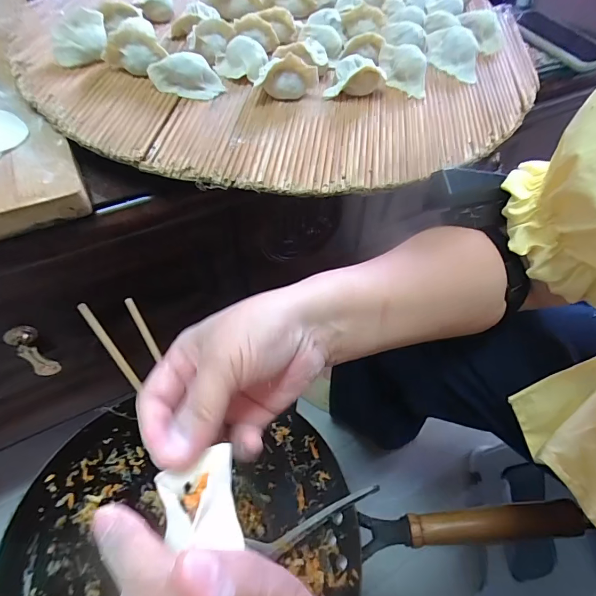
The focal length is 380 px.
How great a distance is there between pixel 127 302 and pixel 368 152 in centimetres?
28.6

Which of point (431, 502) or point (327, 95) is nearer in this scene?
point (327, 95)

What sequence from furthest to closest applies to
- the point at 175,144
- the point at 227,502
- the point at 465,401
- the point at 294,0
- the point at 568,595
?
the point at 568,595
the point at 294,0
the point at 465,401
the point at 175,144
the point at 227,502

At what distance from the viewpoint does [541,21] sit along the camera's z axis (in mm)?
579

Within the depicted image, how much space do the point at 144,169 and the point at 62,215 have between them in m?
0.075

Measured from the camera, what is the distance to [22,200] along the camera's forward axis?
29.4 cm

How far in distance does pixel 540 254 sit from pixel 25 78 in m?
0.477

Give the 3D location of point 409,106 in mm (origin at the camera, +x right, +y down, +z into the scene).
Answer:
(120, -206, 409)

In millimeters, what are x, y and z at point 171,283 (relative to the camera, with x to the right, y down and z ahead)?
(-155, -18, 476)

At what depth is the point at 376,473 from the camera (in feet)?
2.252

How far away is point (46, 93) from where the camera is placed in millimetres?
359

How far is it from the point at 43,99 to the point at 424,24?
0.429 m

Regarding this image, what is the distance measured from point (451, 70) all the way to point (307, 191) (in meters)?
0.272

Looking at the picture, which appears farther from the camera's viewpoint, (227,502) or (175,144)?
(175,144)

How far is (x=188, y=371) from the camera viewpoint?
0.738 feet

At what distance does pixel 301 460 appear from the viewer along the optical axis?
16.98 inches

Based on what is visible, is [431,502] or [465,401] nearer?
[465,401]

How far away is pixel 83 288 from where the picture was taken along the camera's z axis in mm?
422

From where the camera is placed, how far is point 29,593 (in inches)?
12.67

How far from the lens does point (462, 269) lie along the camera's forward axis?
27.9 centimetres

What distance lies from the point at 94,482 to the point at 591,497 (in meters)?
0.437

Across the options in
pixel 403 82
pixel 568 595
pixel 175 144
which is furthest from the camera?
pixel 568 595

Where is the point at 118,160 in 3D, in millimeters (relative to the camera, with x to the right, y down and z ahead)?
(-153, -117, 329)
